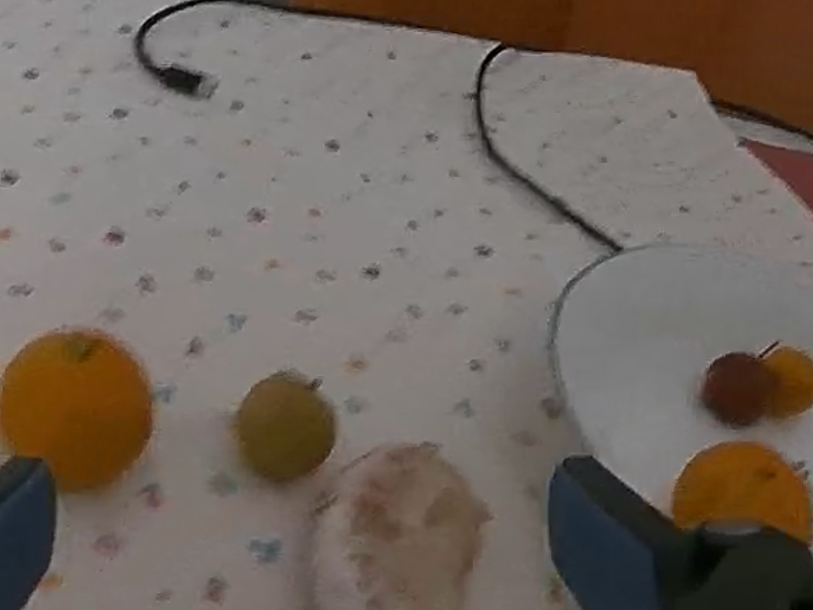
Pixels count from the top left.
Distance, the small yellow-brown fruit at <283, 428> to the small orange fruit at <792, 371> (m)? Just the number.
0.190
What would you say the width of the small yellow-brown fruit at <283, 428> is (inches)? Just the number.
1.0
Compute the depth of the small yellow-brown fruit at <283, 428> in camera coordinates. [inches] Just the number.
10.4
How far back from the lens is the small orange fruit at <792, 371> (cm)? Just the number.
33.5
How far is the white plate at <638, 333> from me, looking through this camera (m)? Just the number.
0.332
